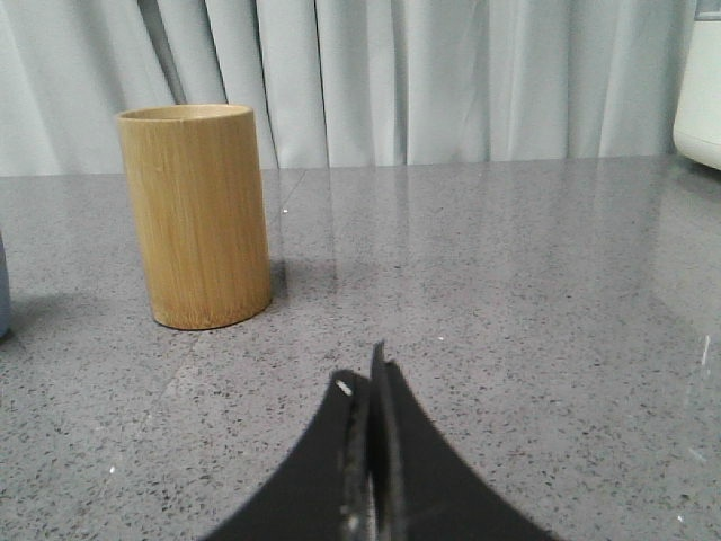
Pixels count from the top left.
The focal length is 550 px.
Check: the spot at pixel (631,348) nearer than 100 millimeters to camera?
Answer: no
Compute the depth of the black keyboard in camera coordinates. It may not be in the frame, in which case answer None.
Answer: None
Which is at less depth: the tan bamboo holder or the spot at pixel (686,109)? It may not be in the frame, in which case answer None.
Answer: the tan bamboo holder
